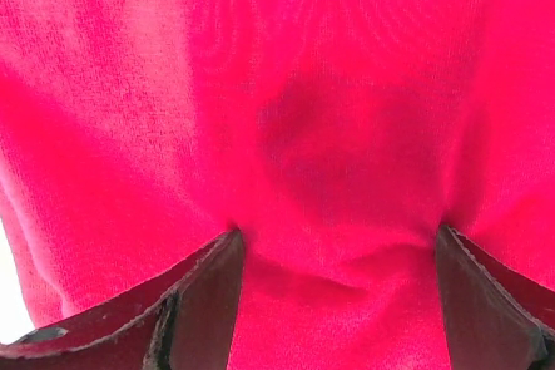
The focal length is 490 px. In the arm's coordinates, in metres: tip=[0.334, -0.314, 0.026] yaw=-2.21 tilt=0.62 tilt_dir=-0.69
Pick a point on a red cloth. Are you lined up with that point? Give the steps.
Red cloth: at (331, 67)
Where the gripper would land, going straight down: (337, 242)
Gap right in the picture ≈ -0.001 m
Gap up in the picture ≈ 0.052 m
Picture right, in the arm's axes = (cos(yaw), sin(yaw)) = (cos(-2.21), sin(-2.21)) = (-0.597, -0.803)
Picture up, in the arm's axes = (-sin(yaw), cos(yaw)) = (0.803, -0.597)
Move = gap right × picture right + gap up × picture up = -0.001 × (-0.597, -0.803) + 0.052 × (0.803, -0.597) = (0.042, -0.030) m
New position = tip + move = (0.334, -0.314) + (0.042, -0.030) = (0.376, -0.344) m
Length of the move = √(0.042² + (-0.030)²) = 0.052 m
Lined up (within 0.02 m)? 0.052 ≥ 0.02, so no
